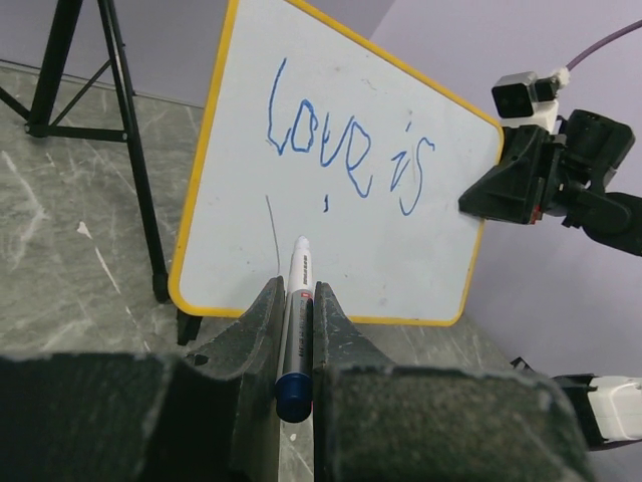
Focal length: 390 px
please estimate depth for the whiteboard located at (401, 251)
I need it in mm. The whiteboard located at (401, 251) sits about 346 millimeters away.
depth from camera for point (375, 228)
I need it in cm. Close to 32.5 centimeters.
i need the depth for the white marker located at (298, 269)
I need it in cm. Estimated at 16.6 centimeters.
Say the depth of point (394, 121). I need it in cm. 32.0 centimeters from the camera.
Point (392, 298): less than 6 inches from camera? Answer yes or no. No
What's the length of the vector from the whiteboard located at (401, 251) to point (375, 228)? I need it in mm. Looks like 39 millimeters.
